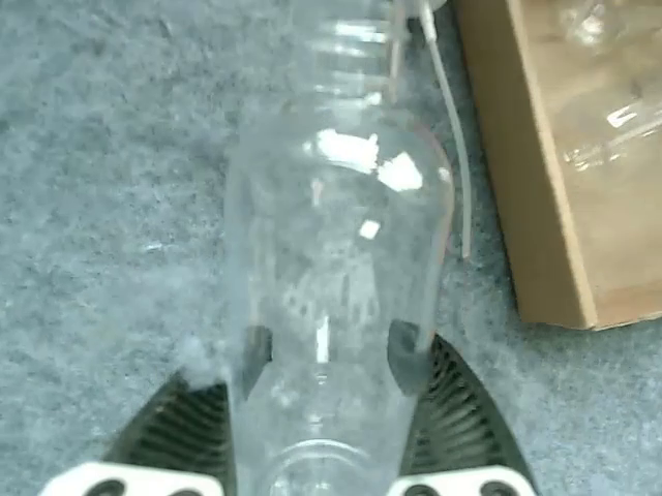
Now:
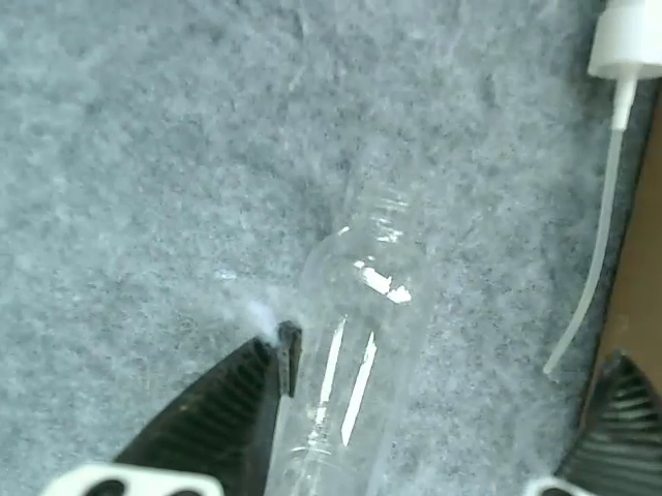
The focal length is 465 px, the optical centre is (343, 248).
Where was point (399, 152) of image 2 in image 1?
[275, 103]
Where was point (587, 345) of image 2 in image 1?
[488, 227]
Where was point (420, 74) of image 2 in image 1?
[272, 44]
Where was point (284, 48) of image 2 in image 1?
[156, 46]
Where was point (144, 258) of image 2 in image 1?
[69, 249]
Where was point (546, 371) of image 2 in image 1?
[465, 259]
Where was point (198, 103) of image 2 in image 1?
[93, 103]
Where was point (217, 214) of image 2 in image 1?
[131, 193]
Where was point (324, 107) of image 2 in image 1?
[201, 83]
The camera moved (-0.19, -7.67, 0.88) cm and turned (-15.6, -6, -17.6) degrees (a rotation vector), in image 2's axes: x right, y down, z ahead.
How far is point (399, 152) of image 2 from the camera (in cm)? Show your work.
Match in image 1: (275, 103)
Lens distortion: small
Corrected for the turn = (275, 103) rotated by (15.6, 6, 17.6) degrees = (392, -59)
Shift in y = -59 − 152 = -211 px
Pixels from centre = -59 − 248 = -307 px
Depth = (focal length × move down − pixels from centre × move ahead) / shift = (465 × (-7.67) − (-307) × 0.88) / (-211) = (-3566.55 − (-270.16)) / (-211) = -3296.39 / (-211) = 15.6 cm
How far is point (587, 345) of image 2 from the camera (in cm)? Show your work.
Match in image 1: (488, 227)
Lens distortion: small
Corrected for the turn = (488, 227) rotated by (15.6, 6, 17.6) degrees = (569, 151)
Shift in y = 151 − 345 = -194 px
Pixels from centre = 151 − 248 = -97 px
Depth = (focal length × move down − pixels from centre × move ahead) / shift = (465 × (-7.67) − (-97) × 0.88) / (-194) = (-3566.55 − (-85.36)) / (-194) = -3481.19 / (-194) = 17.9 cm
